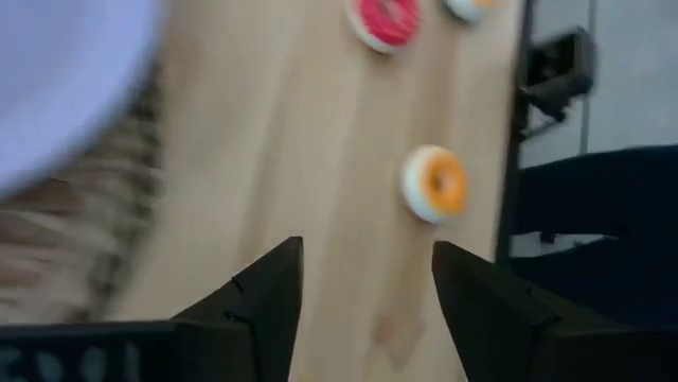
Question: Which one is more distant from the lens: the red donut located at (386, 21) or point (194, 102)?
Answer: the red donut located at (386, 21)

Question: Distance of the small orange donut located at (434, 183) from the lens? No need to be exact.
Answer: 9 inches

Question: In this picture, how far from the camera is point (218, 131)? No need to be exact.
Answer: 7 inches

Question: Would point (379, 93) be farther from the viewpoint than point (90, 264)? Answer yes or no.
Answer: yes

